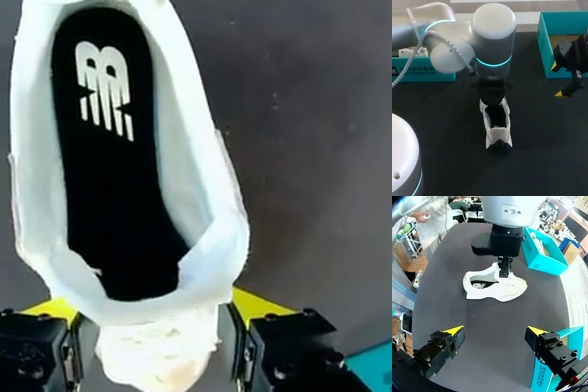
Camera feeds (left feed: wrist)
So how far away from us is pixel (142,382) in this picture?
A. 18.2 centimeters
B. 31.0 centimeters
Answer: A
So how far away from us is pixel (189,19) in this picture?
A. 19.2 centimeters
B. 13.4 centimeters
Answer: A
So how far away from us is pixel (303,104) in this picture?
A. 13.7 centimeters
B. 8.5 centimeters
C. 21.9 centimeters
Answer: C
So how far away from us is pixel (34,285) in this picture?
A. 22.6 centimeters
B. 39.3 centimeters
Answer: A
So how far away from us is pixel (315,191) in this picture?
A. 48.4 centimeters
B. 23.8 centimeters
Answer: B
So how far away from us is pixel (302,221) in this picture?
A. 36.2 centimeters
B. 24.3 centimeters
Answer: B
